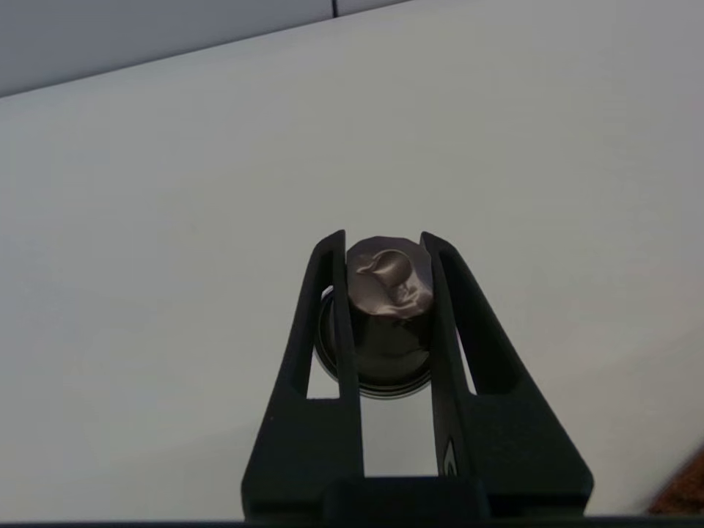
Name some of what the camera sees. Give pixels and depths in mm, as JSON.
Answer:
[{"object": "coffee capsule", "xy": [389, 294], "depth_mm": 106}]

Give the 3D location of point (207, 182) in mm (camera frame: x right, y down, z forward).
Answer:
(-82, -46, 268)

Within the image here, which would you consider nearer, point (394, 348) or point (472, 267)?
point (394, 348)

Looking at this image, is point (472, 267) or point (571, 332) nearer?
point (571, 332)

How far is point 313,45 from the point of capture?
0.335m

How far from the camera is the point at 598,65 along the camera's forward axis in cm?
30.6

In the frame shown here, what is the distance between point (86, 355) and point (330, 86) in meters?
0.212

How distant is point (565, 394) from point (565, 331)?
0.029 metres

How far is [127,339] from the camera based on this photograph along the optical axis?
21.7 centimetres

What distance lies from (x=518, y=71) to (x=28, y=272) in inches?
12.21

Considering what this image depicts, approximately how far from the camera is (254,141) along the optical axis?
0.285m

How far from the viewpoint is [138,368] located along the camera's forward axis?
0.209 meters

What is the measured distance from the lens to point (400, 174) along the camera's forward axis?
0.864 ft

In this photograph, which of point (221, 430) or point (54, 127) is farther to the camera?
point (54, 127)

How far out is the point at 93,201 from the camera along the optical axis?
265mm

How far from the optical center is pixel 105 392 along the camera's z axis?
0.204m

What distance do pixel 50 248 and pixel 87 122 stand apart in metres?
0.099

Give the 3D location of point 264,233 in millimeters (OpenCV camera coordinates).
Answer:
(-46, -16, 246)
